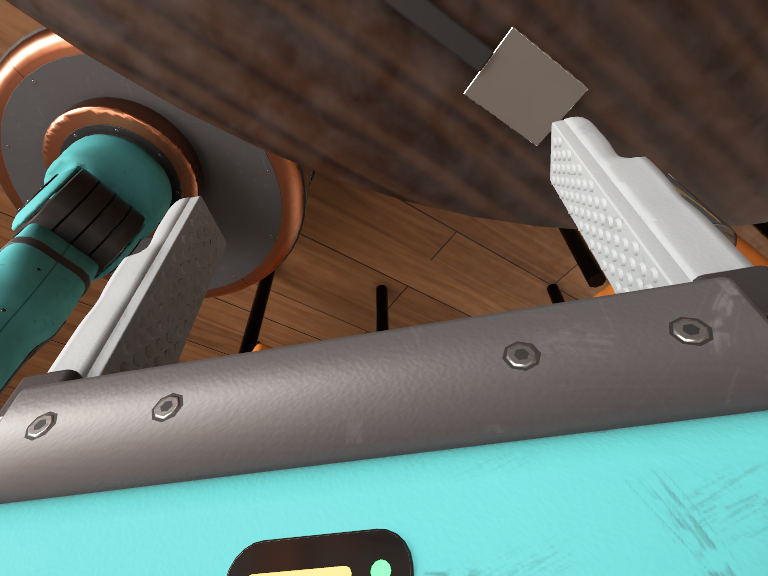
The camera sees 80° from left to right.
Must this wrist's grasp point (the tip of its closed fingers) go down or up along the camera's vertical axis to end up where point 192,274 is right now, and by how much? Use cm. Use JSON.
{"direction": "down", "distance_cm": 2.9}

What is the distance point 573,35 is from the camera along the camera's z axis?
0.416 meters

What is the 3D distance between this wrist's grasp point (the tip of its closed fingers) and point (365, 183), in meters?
0.376

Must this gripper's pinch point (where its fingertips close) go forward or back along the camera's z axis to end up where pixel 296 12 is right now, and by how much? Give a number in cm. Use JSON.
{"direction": "forward", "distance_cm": 25.1}

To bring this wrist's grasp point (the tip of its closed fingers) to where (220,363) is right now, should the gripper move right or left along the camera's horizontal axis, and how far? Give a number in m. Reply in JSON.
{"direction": "left", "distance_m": 0.022}

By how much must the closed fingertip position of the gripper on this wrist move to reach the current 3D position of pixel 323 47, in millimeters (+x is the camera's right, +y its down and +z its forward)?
(-52, -187, 270)

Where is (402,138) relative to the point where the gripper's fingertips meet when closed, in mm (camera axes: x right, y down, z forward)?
(22, -123, 328)

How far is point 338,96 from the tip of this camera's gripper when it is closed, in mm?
339

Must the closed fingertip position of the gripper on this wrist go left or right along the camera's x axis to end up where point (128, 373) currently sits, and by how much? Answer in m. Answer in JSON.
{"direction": "left", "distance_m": 0.038}

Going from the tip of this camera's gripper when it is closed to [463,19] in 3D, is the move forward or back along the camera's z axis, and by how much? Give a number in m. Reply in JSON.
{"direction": "forward", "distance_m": 0.257}

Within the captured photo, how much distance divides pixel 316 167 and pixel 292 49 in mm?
119

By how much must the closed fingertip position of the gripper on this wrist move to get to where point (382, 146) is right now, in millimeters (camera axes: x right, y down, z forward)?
(2, -116, 333)

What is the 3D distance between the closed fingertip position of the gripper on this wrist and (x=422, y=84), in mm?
337

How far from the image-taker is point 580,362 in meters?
0.057

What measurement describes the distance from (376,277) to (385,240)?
6.41 inches

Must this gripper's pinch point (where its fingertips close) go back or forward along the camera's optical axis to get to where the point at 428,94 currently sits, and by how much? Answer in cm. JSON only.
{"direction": "forward", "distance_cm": 29.9}

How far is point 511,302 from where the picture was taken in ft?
5.640

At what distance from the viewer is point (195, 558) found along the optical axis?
0.160 feet

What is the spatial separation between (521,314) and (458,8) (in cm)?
41.9

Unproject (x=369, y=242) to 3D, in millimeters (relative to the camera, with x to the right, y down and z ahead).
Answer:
(-48, -151, 1527)
